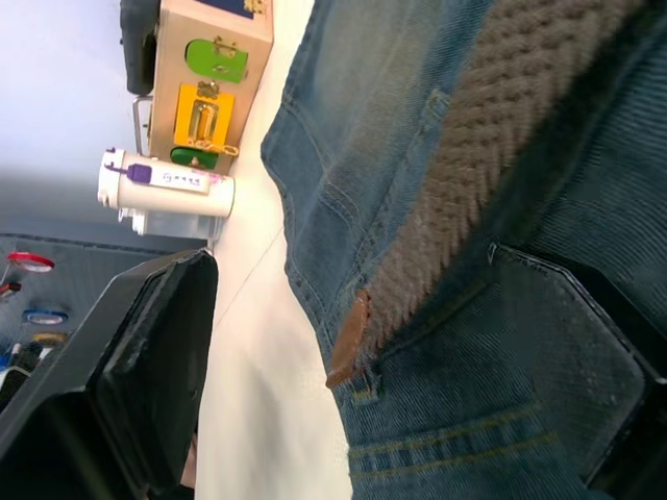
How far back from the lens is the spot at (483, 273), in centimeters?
about 10.4 centimeters
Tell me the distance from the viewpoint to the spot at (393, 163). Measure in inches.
about 7.1 inches
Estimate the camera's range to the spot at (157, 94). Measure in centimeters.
about 55.2 centimeters
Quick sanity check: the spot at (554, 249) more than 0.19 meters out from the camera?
no
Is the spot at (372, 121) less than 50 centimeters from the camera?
yes
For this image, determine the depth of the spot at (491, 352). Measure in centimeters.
about 11.0 centimeters
